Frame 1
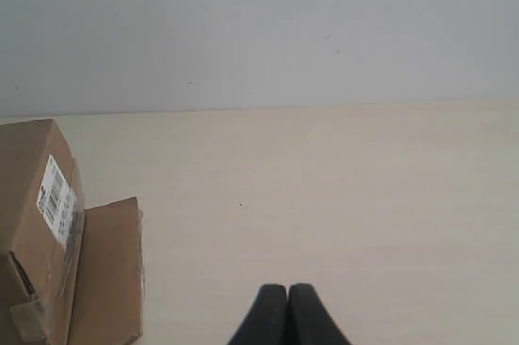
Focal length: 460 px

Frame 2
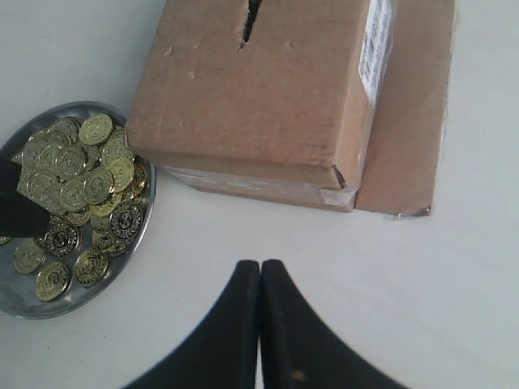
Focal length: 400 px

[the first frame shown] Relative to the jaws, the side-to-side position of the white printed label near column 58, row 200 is 7 inches left.
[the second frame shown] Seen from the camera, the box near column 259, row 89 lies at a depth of 9 inches.
